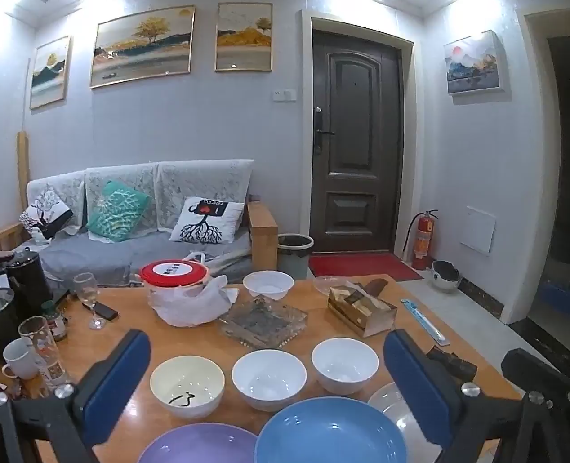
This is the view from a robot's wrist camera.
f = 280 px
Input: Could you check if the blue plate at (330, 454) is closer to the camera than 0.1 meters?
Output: no
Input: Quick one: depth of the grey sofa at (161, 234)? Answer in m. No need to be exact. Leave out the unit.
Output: 1.6
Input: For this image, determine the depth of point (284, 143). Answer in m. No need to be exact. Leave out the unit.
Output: 1.9
